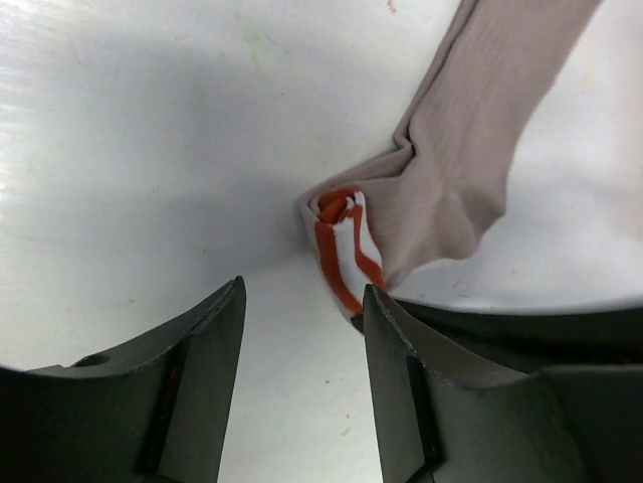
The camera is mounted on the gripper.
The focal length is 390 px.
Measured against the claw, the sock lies right.
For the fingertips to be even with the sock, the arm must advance 8.1 centimeters.
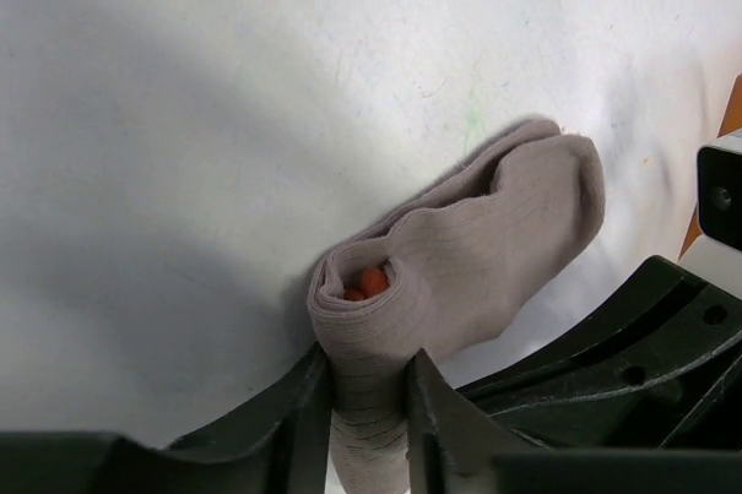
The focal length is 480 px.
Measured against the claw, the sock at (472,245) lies right.
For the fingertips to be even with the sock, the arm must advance 4.0 centimeters.
